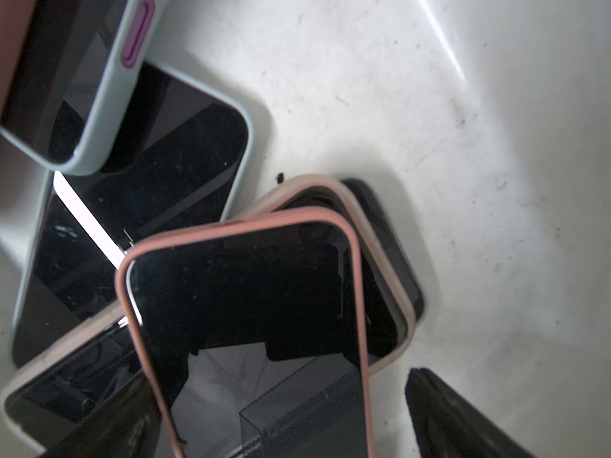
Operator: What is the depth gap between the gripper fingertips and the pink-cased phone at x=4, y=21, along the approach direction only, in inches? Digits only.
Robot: 1.5
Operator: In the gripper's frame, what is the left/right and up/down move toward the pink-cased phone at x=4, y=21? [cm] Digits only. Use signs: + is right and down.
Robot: (-9.0, -10.7)
